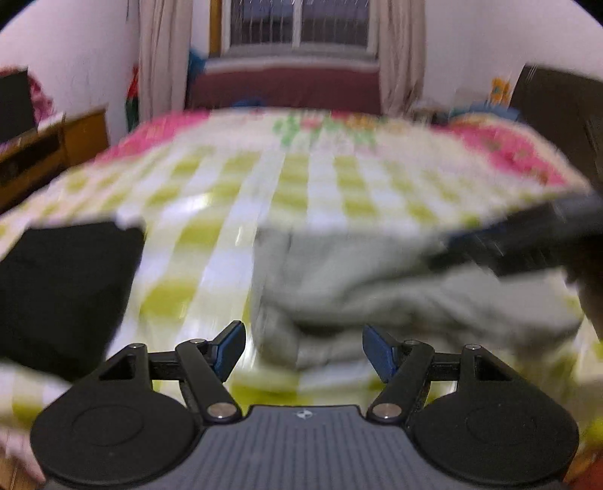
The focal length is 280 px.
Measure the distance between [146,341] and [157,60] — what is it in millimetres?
2453

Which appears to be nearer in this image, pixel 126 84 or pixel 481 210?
pixel 481 210

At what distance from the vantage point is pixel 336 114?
1.181 metres

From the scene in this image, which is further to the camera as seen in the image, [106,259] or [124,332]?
[106,259]

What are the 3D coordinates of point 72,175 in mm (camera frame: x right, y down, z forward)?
(-655, -243, 563)

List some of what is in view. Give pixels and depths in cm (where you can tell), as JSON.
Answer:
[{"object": "pants", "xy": [377, 286]}, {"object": "folded garment", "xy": [63, 286], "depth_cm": 20.6}, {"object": "bed", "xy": [301, 188], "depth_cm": 47.6}]

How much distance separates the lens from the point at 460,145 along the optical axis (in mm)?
887

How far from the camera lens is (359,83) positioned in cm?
187.1

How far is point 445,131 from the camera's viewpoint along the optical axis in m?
1.050

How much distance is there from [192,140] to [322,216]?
566 mm

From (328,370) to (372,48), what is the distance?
2610mm

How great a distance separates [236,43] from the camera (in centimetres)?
196.0

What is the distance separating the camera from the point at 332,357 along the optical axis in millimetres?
205

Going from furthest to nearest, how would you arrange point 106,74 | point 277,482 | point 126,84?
point 126,84 → point 106,74 → point 277,482

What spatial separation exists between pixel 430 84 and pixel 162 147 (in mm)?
2385

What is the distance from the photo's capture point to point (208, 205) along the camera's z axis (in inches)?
15.51

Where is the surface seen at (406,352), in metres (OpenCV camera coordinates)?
(0.038, 0.034, 0.096)

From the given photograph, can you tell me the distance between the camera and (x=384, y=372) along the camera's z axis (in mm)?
102
